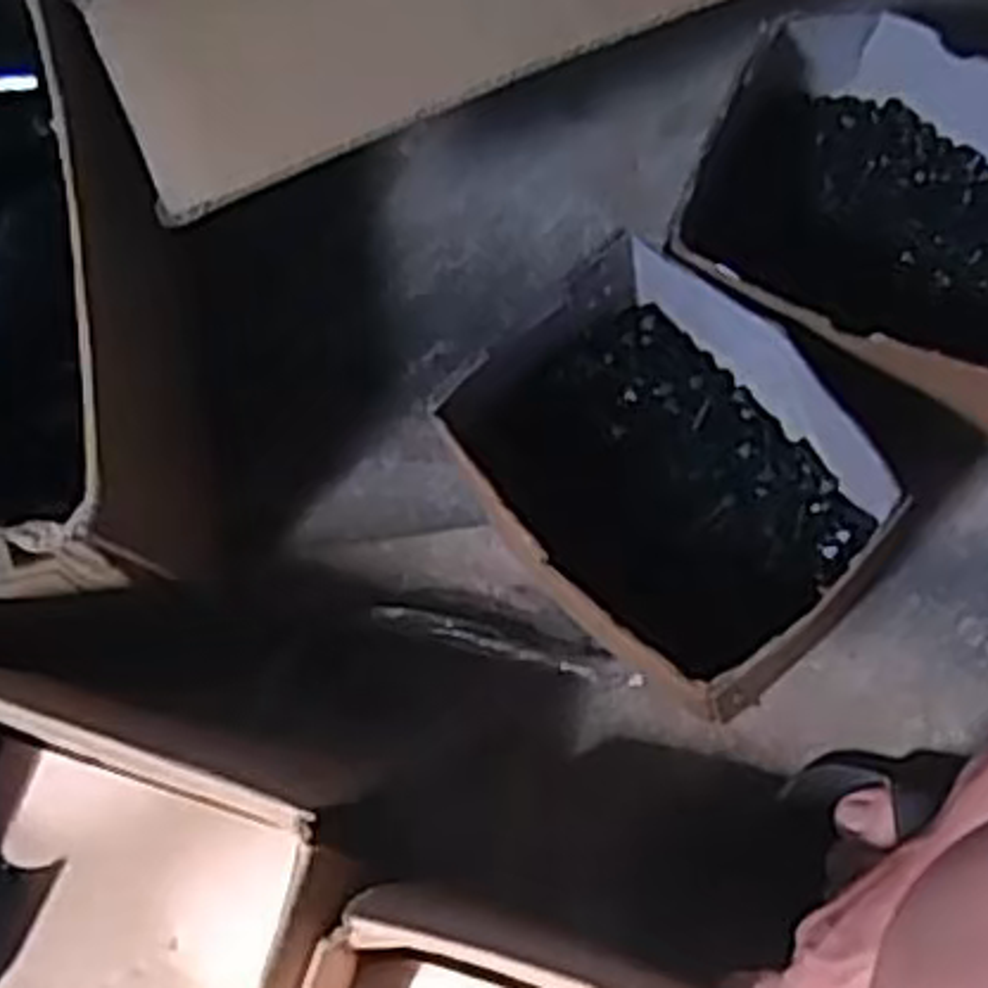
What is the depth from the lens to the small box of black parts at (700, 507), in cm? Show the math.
Edge pixels: (525, 327), (829, 630)
Physical size parallel to the image plane ≈ 20.8 cm
Apparent size = √((829 − 525)² + (630 − 327)²) = 429 px
Focal length ≈ 1400 px
Depth = focal length × physical size / apparent size = 1400 × 20.8 / 429 = 67.9 cm
